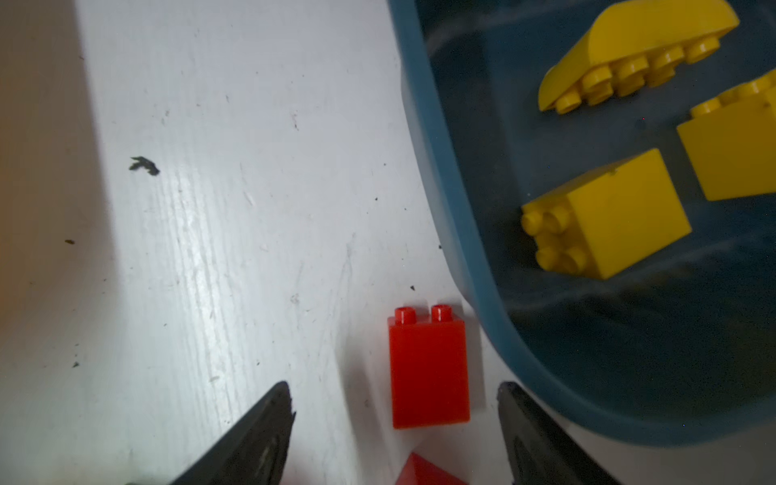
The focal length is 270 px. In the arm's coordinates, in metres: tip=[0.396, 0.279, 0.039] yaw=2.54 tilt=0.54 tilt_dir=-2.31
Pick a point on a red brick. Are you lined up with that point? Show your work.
Red brick: at (429, 368)
Spot straight below the gripper: (385, 372)
Offset right in the picture ≈ 0.018 m
Offset up in the picture ≈ 0.002 m
Picture right, in the arm's axes = (cos(yaw), sin(yaw)) = (cos(2.54), sin(2.54)) = (-0.824, 0.566)
Picture up, in the arm's axes = (-sin(yaw), cos(yaw)) = (-0.566, -0.824)
Move = offset right × picture right + offset up × picture up = 0.018 × (-0.824, 0.566) + 0.002 × (-0.566, -0.824) = (-0.016, 0.009) m
Goal = tip + move = (0.396, 0.279) + (-0.016, 0.009) = (0.380, 0.288) m
Length of the move = √((-0.016)² + 0.009²) = 0.018 m
Lined up (within 0.02 m)? 0.018 < 0.02, so yes
